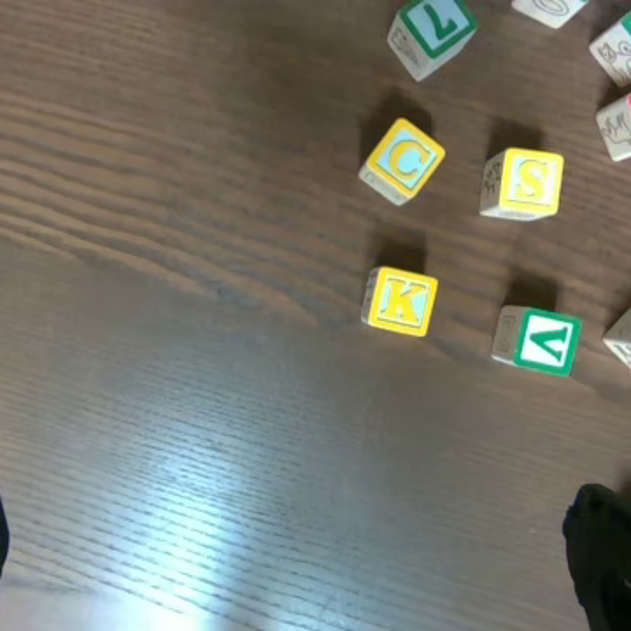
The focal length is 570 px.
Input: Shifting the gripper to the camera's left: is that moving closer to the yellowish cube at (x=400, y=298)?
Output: No.
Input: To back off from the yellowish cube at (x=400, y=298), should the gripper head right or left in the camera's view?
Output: Left.
